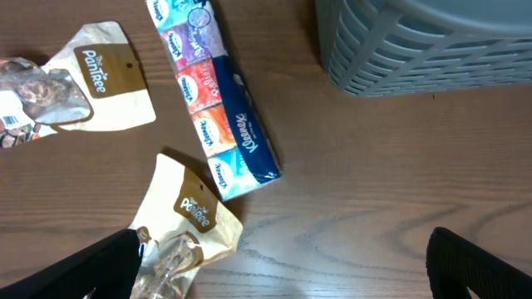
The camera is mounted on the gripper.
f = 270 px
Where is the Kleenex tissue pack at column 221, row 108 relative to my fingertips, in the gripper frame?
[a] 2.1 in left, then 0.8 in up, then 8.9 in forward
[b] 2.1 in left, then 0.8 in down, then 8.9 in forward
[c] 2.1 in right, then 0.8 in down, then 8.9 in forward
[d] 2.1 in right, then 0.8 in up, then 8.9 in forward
[b] 2.1 in left, then 0.8 in down, then 8.9 in forward
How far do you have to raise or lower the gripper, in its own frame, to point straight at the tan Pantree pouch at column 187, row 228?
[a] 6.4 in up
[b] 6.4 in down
[b] 6.4 in down
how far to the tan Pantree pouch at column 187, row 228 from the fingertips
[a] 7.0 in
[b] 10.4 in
[b] 10.4 in
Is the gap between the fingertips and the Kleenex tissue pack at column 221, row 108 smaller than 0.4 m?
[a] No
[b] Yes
[b] Yes
